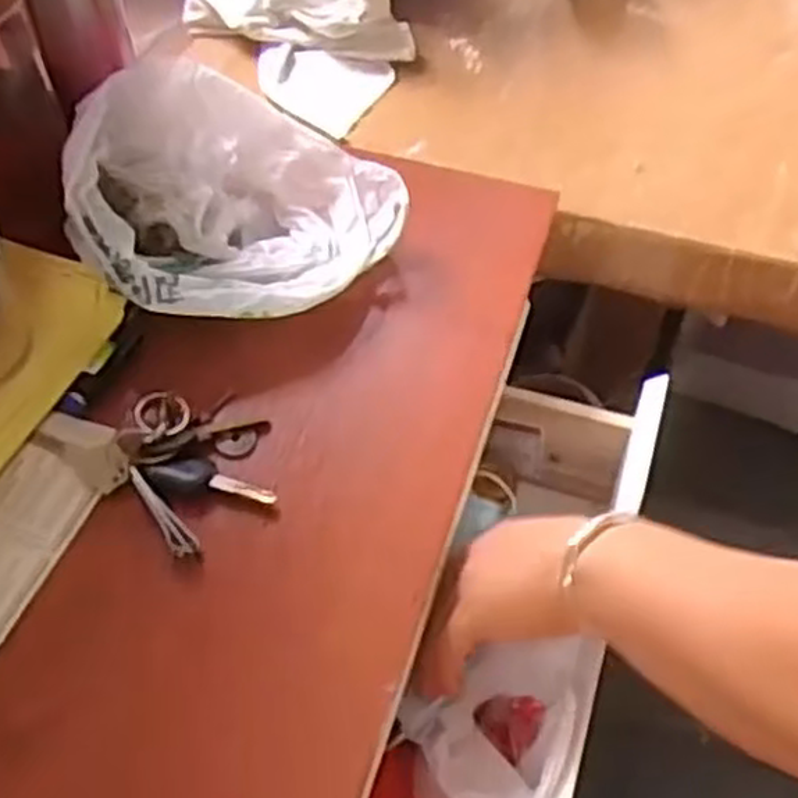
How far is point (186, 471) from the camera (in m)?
0.536
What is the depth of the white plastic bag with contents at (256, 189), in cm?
61.7
